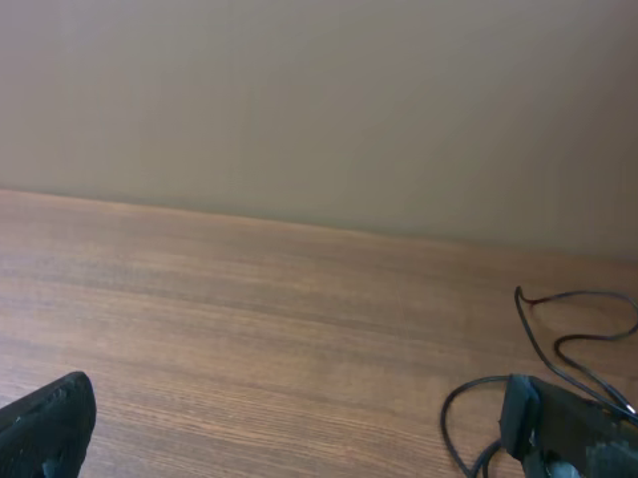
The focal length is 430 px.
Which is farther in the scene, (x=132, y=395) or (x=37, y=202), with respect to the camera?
(x=37, y=202)

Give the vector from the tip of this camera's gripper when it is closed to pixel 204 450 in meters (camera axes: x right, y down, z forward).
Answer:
(-0.075, 0.109, 0.194)

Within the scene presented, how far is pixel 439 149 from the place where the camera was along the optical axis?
57.8cm

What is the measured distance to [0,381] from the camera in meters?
0.327

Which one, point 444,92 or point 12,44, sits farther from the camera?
point 12,44

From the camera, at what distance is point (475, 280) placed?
20.63 inches

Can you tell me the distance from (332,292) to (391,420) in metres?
0.176

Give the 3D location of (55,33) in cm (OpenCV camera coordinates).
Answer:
(-36.2, -28.2, 57.5)

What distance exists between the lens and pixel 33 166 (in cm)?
67.3

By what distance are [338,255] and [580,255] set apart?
0.345m

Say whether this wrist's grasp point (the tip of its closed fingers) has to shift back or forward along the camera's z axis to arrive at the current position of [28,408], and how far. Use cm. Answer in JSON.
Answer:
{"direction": "back", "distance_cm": 2.3}

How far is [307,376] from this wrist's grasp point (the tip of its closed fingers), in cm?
27.6

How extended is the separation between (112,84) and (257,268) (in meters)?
0.345

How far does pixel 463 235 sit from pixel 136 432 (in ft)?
1.613

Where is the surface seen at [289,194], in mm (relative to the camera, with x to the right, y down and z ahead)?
(-44, -66, 636)

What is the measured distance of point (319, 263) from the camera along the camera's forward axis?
0.537 metres

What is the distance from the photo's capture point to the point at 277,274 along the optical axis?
1.661 feet

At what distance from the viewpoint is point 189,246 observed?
55.3 cm

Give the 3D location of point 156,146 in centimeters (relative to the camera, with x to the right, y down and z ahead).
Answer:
(-24.1, -13.7, 63.0)

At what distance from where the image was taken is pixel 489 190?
59.3 centimetres

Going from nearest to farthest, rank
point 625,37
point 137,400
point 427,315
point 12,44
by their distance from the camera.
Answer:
point 137,400 < point 427,315 < point 625,37 < point 12,44

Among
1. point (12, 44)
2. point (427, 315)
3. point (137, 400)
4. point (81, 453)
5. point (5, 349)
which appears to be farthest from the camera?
point (12, 44)

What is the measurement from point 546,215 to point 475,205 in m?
0.097

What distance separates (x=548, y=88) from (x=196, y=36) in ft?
1.464

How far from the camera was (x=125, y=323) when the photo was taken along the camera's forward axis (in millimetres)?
404

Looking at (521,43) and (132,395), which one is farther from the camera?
(521,43)

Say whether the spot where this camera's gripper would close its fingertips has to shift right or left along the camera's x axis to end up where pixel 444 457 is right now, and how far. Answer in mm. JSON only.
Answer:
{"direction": "right", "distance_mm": 90}
